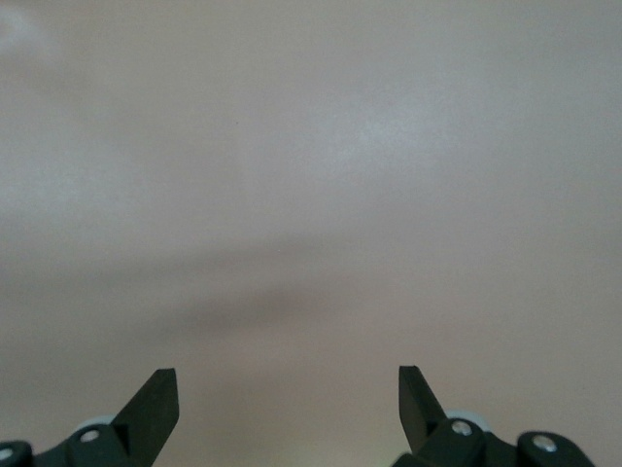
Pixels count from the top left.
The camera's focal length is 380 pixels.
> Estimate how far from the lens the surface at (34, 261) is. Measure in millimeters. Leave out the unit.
645
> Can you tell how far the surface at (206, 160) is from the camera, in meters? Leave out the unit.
0.610
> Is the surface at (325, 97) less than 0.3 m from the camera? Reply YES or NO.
NO.
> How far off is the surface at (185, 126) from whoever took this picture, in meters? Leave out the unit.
0.603
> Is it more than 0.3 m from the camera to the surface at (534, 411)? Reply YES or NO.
YES.
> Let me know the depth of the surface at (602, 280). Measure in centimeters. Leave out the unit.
61.4
